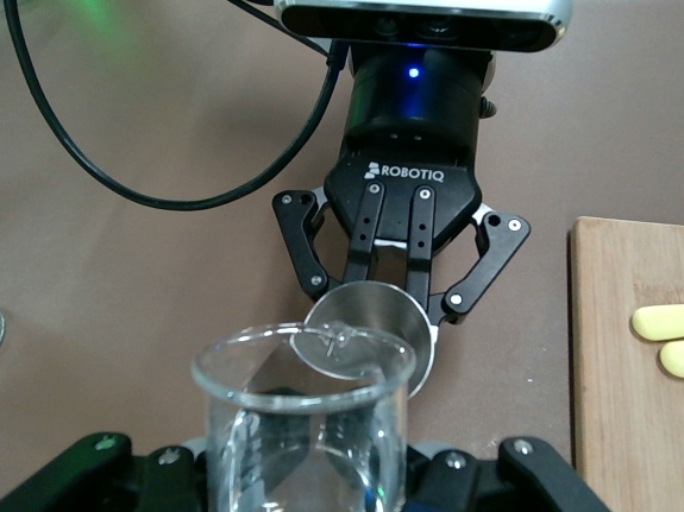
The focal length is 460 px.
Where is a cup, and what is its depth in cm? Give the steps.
Position in the image: (307, 449)
Endpoints: (207, 428), (405, 428)
Apparent size = 405 − 207 = 198 px
Physical size ≈ 5.2 cm
Depth = focal length × physical size / apparent size = 460 × 5.2 / 198 = 12.1 cm
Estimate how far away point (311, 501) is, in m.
0.112
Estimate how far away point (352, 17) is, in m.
0.162
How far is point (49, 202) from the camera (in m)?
0.431
